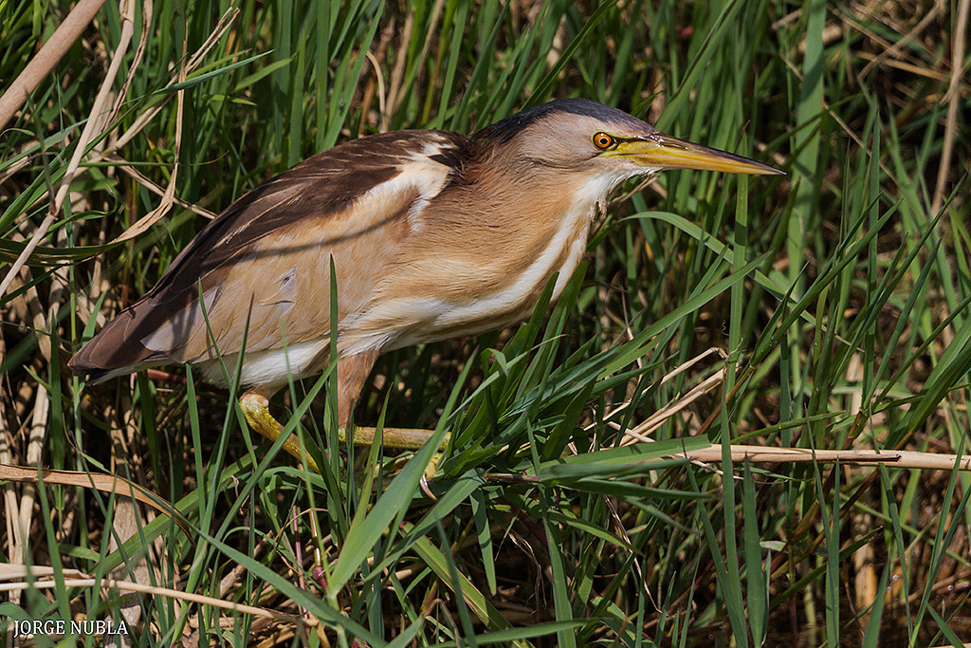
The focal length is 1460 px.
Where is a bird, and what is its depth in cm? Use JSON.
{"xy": [389, 253], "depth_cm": 50.0}
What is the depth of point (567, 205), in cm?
51.2
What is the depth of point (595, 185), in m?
0.513
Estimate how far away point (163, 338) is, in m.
0.496
